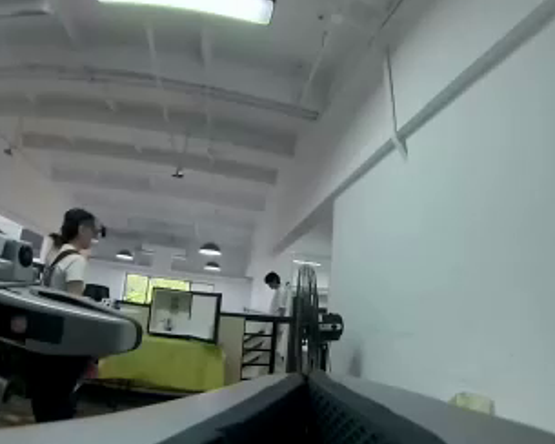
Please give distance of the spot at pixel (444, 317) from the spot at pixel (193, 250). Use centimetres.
522 cm.

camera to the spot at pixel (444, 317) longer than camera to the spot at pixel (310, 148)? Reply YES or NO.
NO.

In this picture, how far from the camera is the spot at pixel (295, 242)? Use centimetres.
434 cm.

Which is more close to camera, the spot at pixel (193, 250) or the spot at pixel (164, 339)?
The spot at pixel (164, 339).

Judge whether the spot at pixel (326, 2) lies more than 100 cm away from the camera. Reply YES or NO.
YES.

